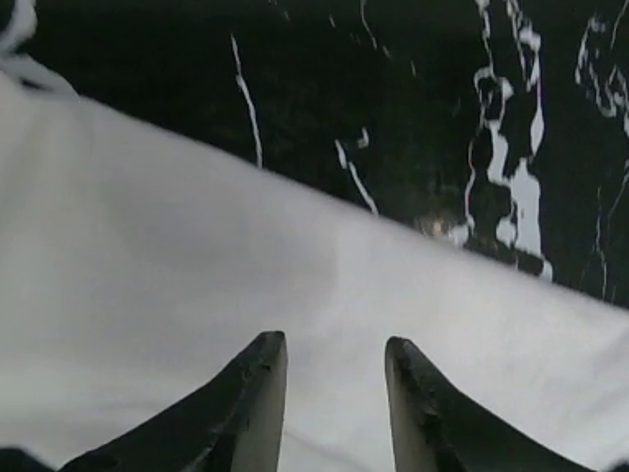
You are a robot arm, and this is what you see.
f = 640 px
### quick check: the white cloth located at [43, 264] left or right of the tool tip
From what I can see, left.

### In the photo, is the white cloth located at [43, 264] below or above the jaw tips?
In the photo, the white cloth located at [43, 264] is above the jaw tips.

